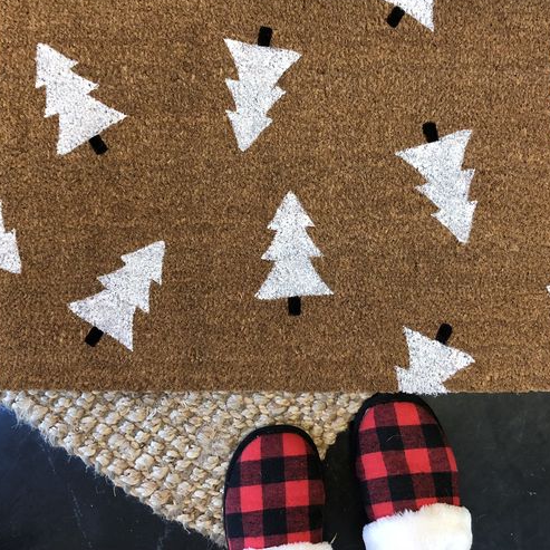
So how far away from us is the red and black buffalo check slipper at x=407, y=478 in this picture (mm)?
794 mm
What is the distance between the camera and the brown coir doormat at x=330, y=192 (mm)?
769 mm
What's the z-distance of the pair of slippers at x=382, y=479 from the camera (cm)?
79.4 cm
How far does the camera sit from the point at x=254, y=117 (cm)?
76.8 cm
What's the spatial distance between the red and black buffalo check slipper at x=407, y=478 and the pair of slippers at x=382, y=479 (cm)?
2.9 cm
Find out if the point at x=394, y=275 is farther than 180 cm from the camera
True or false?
false
